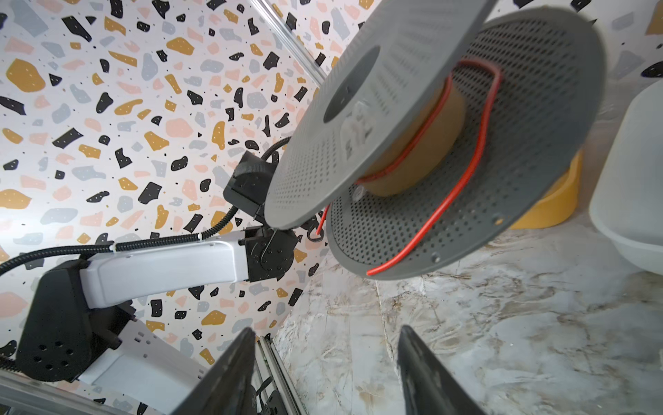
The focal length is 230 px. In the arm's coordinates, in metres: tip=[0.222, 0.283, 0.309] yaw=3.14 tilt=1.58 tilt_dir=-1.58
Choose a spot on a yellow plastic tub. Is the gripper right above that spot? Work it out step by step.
Yellow plastic tub: at (553, 209)
Where the gripper would land: below the image
Offset right in the image: about 0.187 m
Offset up in the image: about 0.206 m
Image right, in the arm's axes = (cos(yaw), sin(yaw)) = (cos(3.14), sin(3.14)) = (-1.000, 0.002)
Image up, in the arm's axes = (-sin(yaw), cos(yaw)) = (-0.002, -1.000)
Move = offset right * image right + offset up * image up = 0.187 * (-1.000, 0.002) + 0.206 * (-0.002, -1.000) = (-0.187, -0.206) m
Goal = tip + move = (0.222, 0.283) + (-0.187, -0.206) = (0.035, 0.077) m
Distance to move = sqrt((-0.187)^2 + (-0.206)^2) = 0.278 m
Lined up (within 0.02 m)? 0.278 >= 0.02, so no
